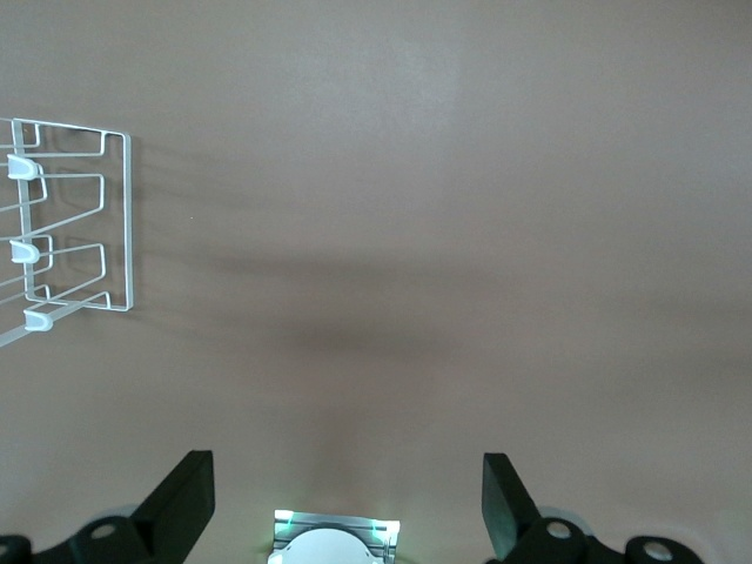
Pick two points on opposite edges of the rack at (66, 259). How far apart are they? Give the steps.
Real size ≈ 23.6 cm
Opposite edges: (66, 125), (66, 315)
Apparent size = 315 - 125 = 190 px
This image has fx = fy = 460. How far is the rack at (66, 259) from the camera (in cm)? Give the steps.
Depth = focal length × real size / apparent size = 460 × 23.6 / 190 = 57.1 cm
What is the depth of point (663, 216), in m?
0.578
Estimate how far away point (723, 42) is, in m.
0.521
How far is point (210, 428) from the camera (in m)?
0.665
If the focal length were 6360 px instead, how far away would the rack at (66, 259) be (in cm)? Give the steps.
Depth = focal length × real size / apparent size = 6360 × 23.6 / 190 = 790.0 cm
